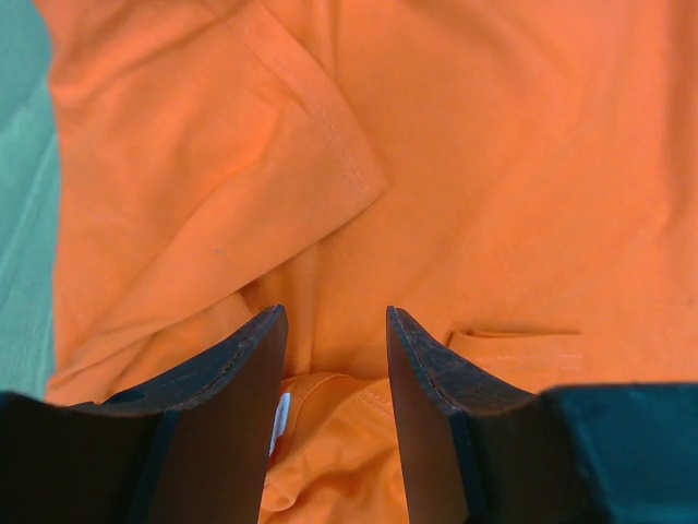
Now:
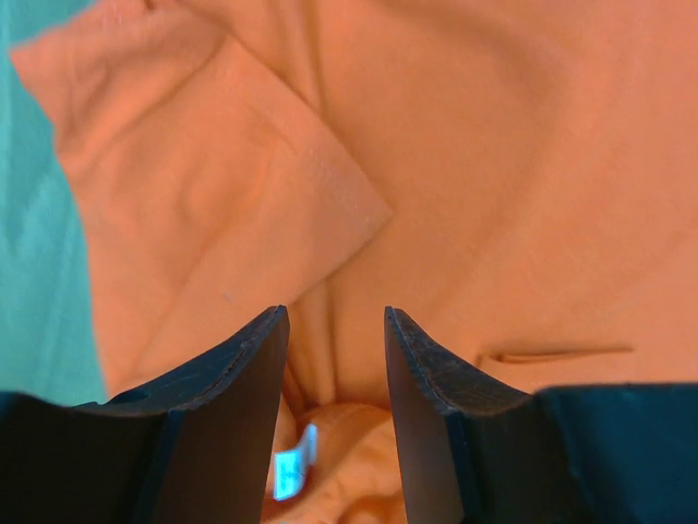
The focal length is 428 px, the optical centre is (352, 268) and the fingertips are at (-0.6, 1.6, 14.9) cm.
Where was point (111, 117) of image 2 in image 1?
[124, 48]
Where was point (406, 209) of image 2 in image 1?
[400, 184]
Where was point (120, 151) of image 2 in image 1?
[124, 87]
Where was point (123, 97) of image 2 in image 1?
[138, 32]
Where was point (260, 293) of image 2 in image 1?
[253, 250]
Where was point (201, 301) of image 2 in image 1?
[191, 252]
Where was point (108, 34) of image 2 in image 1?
out of view
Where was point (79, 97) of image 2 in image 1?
[89, 21]
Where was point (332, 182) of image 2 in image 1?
[339, 148]
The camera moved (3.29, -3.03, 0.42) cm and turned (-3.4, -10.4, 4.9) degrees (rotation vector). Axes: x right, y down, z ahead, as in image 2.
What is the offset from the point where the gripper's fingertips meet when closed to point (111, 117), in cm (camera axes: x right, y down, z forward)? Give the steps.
Match in image 1: (124, 48)
Lens distortion: small
Corrected for the turn = (124, 48) rotated by (3.4, 10.4, -4.9) degrees = (193, 50)
Shift in x = 193 - 111 = 82 px
Pixels from centre = 193 - 352 = -159 px
Depth = (focal length * move right - pixels from centre * move ahead) / shift = (428 * 3.29 - (-159) * 0.42) / 82 = (1408.12 - (-66.78)) / 82 = 1474.9 / 82 = 18.0 cm
Right of the camera = (x - centre x) * depth / focal length = (111 - 352) * 18.0 / 428 = -10.1 cm
Down from the camera = (y - centre y) * depth / focal length = (117 - 268) * 18.0 / 428 = -6.4 cm
Offset = (right, down, depth) - fingertips = (-10.1, -6.4, 18.0) - (-0.6, 1.6, 14.9) = (-9.5, -8.0, 3.1) cm
Between the fingers? no
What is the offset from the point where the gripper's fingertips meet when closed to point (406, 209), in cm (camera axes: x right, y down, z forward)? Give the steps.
Match in image 1: (400, 184)
Lens distortion: small
Corrected for the turn = (400, 184) rotated by (3.4, 10.4, -4.9) degrees = (473, 146)
Shift in x = 473 - 406 = 67 px
Pixels from centre = 473 - 352 = 121 px
Depth = (focal length * move right - pixels from centre * move ahead) / shift = (428 * 3.29 - 121 * 0.42) / 67 = (1408.12 - 50.82) / 67 = 1357.3 / 67 = 20.3 cm
Right of the camera = (x - centre x) * depth / focal length = (406 - 352) * 20.3 / 428 = 2.6 cm
Down from the camera = (y - centre y) * depth / focal length = (209 - 268) * 20.3 / 428 = -2.8 cm
Offset = (right, down, depth) - fingertips = (2.6, -2.8, 20.3) - (-0.6, 1.6, 14.9) = (3.2, -4.4, 5.4) cm
Between the fingers? no
